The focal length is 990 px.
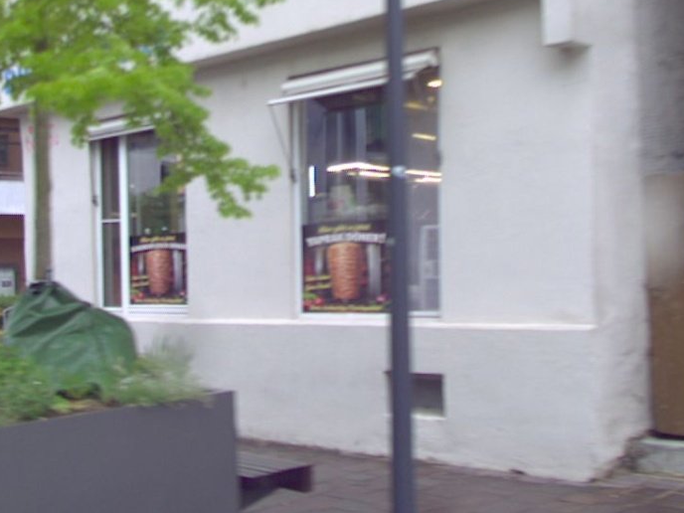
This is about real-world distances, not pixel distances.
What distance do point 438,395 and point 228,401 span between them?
3.01m

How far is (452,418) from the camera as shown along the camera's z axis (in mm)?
7312

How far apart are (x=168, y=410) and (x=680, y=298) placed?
3936 millimetres

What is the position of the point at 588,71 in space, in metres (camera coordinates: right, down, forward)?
(1.64, -1.20, 6.84)

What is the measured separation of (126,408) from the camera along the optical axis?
14.9 feet

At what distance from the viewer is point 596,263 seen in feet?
22.2

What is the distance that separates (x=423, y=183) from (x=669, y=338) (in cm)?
211

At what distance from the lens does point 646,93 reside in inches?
281

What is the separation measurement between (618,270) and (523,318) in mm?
710

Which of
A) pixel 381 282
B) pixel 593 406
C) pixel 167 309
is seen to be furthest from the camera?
pixel 167 309

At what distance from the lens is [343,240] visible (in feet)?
27.0

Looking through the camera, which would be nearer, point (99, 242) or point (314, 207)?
point (314, 207)

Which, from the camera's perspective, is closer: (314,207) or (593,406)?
(593,406)

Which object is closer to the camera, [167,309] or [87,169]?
[167,309]

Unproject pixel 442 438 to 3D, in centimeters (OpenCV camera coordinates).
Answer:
(74, 131, 736)

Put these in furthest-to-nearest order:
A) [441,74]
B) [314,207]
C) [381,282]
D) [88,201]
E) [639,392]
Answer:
[88,201] > [314,207] > [381,282] > [441,74] > [639,392]

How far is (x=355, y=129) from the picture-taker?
872cm

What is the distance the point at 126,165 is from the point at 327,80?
117 inches

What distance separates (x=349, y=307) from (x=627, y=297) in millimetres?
2296

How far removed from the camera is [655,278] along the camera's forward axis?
710 cm

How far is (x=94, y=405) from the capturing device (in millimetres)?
4547

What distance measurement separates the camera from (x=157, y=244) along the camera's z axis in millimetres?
9814

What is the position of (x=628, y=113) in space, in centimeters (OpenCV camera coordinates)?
(195, -94, 697)
